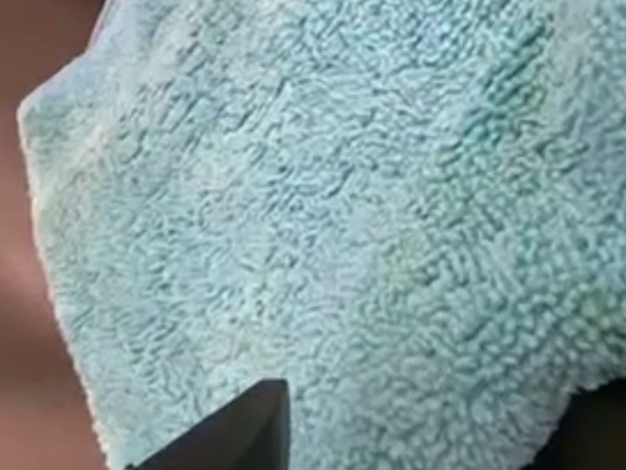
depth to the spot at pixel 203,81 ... 6 inches
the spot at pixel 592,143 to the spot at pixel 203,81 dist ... 3 inches
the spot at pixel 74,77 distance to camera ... 8 inches
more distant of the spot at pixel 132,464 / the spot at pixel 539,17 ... the spot at pixel 132,464
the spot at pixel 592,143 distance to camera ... 4 inches
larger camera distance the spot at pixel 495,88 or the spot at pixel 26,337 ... the spot at pixel 26,337
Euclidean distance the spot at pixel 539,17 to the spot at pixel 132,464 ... 4 inches
